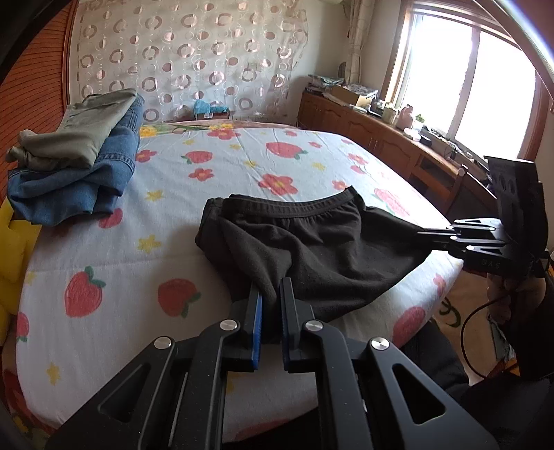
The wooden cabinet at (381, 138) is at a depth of 125 centimetres.
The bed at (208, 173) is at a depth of 27 centimetres.
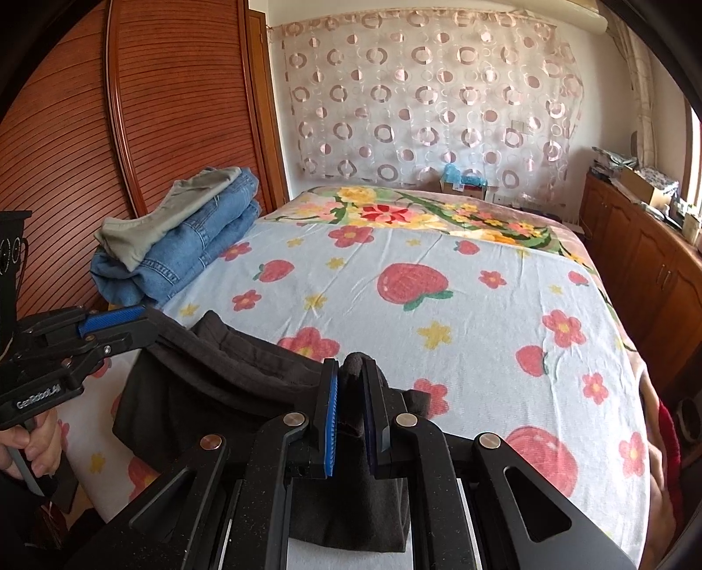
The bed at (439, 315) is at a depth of 24 centimetres.
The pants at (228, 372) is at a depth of 15 centimetres.
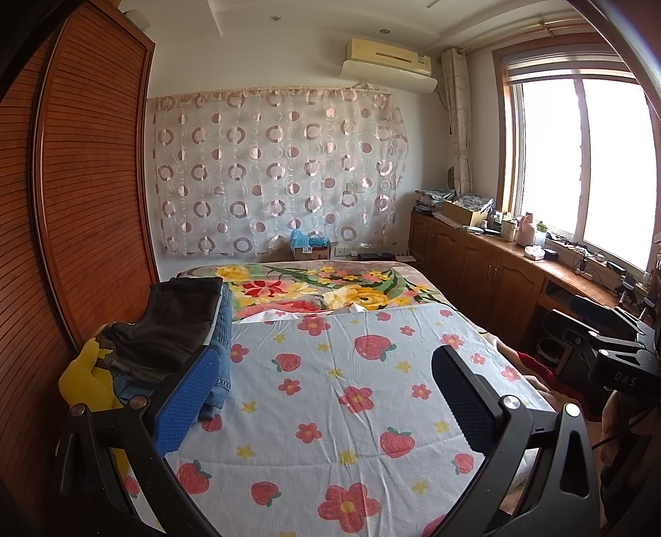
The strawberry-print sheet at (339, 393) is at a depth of 36 centimetres.
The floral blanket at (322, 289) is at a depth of 120 centimetres.
